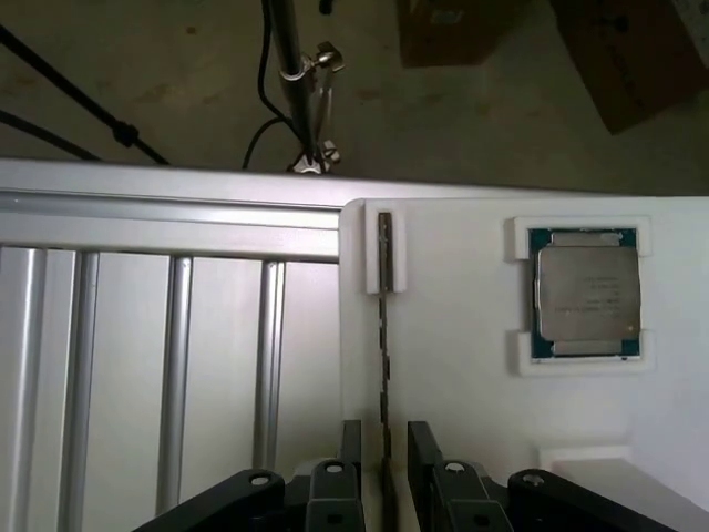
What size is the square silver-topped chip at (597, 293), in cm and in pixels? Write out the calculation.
True span ≈ 4.2 cm
Opposite edges: (535, 293), (639, 293)
Span in pixels = 639 − 535 = 104 px
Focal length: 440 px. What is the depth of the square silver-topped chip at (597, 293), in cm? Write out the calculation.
Distance from the camera = focal length × true span ÷ span in pixels = 440 × 4.2 ÷ 104 = 17.8 cm
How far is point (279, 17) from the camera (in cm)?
28.2
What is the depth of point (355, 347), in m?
0.181
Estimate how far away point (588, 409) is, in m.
0.183
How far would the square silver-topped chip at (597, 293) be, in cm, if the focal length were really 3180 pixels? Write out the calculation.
Distance from the camera = focal length × true span ÷ span in pixels = 3180 × 4.2 ÷ 104 = 128.4 cm
